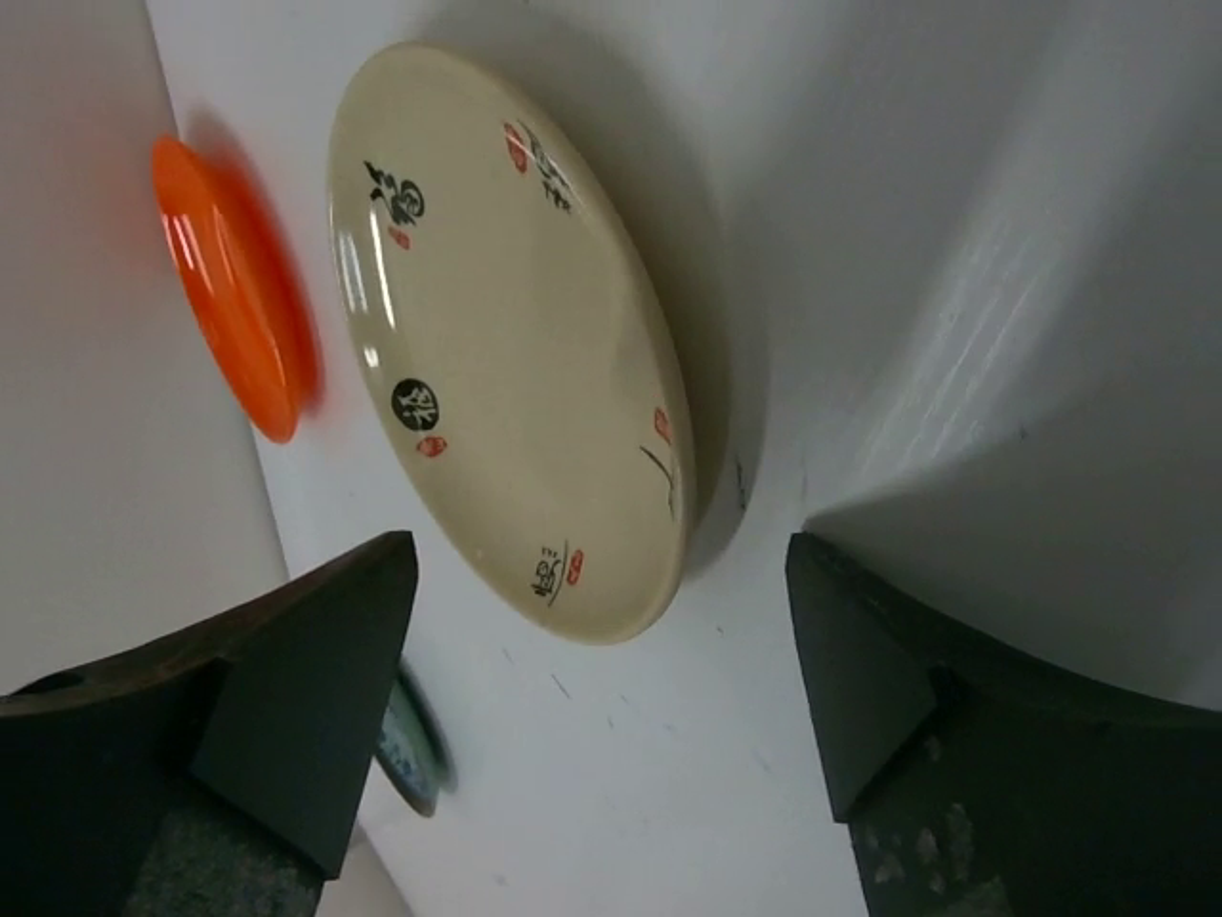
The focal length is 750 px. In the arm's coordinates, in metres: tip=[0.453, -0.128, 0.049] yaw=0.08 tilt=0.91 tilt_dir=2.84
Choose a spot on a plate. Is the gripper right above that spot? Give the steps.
Plate: at (516, 352)
Going straight down, the gripper lands at: (668, 513)
Error right in the picture ≈ -0.061 m
Error up in the picture ≈ 0.014 m
Picture right, in the arm's axes = (cos(yaw), sin(yaw)) = (cos(0.08), sin(0.08)) = (0.997, 0.080)
Picture up, in the arm's axes = (-sin(yaw), cos(yaw)) = (-0.080, 0.997)
Move = error right * picture right + error up * picture up = -0.061 * (0.997, 0.080) + 0.014 * (-0.080, 0.997) = (-0.062, 0.009) m
Goal = tip + move = (0.453, -0.128) + (-0.062, 0.009) = (0.391, -0.119) m
Length of the move = sqrt((-0.062)^2 + 0.009^2) = 0.063 m
Lined up (within 0.02 m)? 0.063 >= 0.02, so no
